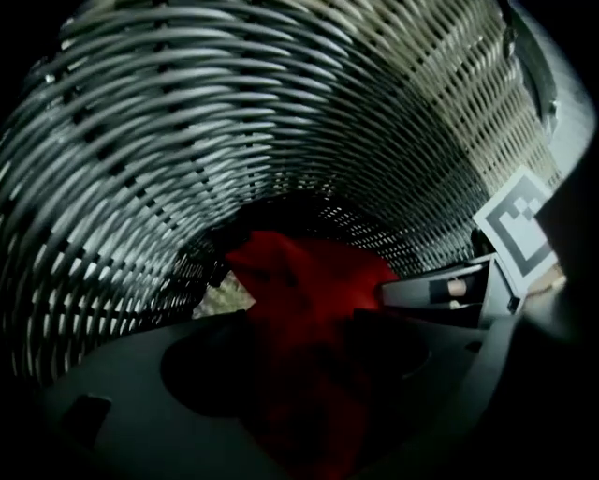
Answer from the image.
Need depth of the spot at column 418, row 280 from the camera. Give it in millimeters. about 108 mm
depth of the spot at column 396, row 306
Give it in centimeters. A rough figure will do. about 13 cm
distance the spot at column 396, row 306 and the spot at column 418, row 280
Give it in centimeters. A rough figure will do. about 4 cm
